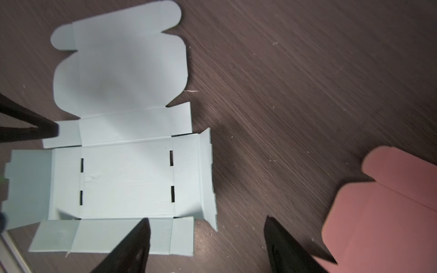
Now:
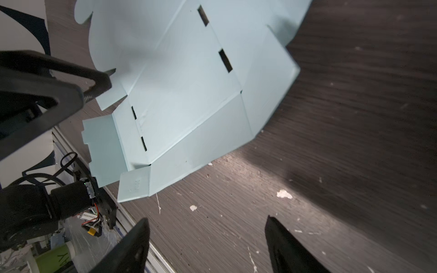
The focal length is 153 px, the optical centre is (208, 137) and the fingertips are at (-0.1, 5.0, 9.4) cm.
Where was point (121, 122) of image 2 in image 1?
[61, 163]
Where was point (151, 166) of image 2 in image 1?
[80, 221]
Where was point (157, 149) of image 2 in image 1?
[94, 211]
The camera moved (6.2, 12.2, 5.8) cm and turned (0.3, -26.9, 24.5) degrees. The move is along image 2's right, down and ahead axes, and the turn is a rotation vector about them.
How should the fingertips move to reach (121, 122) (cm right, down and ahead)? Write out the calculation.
Same point in image 1: (61, 163)
Lens distortion: small
With the camera's turn undone = (61, 163) rotated by (-0.3, 26.9, -24.5) degrees = (177, 190)
Parallax in y = 190 − 122 = 68 px
Pixels from centre = 190 − 137 = 53 px
Depth = (focal length × move down − pixels from centre × move ahead) / parallax = (153 × 12.2 − 53 × 5.8) / 68 = (1866.6 − 307.4) / 68 = 1559.2 / 68 = 22.9 cm
Right of the camera = (x − centre x) × depth / focal length = (121 − 208) × 22.9 / 153 = -13.0 cm
Down from the camera = (y − centre y) × depth / focal length = (122 − 137) × 22.9 / 153 = -2.2 cm
Offset = (right, down, depth) − fingertips = (-13.0, -2.2, 22.9) − (-0.1, 5.0, 9.4) = (-12.9, -7.2, 13.5) cm
Is that point where the fingertips would close? no
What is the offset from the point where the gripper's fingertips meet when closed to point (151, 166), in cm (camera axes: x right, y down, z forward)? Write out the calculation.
Same point in image 1: (80, 221)
Lens distortion: small
With the camera's turn undone = (80, 221) rotated by (-0.3, 26.9, -24.5) degrees = (206, 232)
Parallax in y = 232 − 166 = 66 px
Pixels from centre = 232 − 137 = 95 px
Depth = (focal length × move down − pixels from centre × move ahead) / parallax = (153 × 12.2 − 95 × 5.8) / 66 = (1866.6 − 551) / 66 = 1315.6 / 66 = 19.9 cm
Right of the camera ≈ -7.5 cm
Down from the camera ≈ 3.5 cm
Offset = (right, down, depth) − fingertips = (-7.5, 3.5, 19.9) − (-0.1, 5.0, 9.4) = (-7.4, -1.5, 10.5) cm
Is that point where the fingertips would close? no
